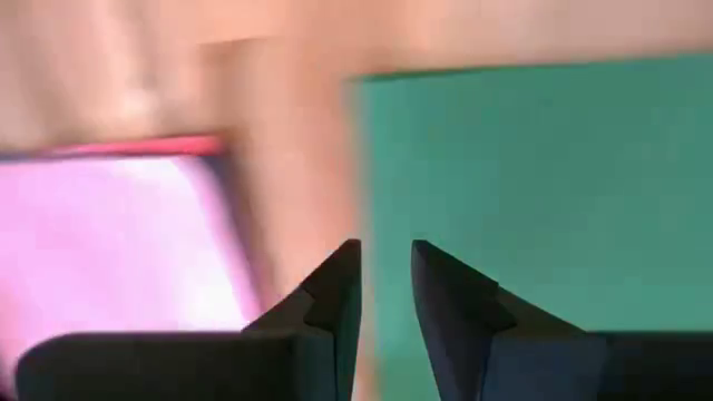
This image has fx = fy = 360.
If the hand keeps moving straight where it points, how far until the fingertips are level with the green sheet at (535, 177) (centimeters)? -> Around 4.3 centimeters forward.
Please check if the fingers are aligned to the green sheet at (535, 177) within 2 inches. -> No
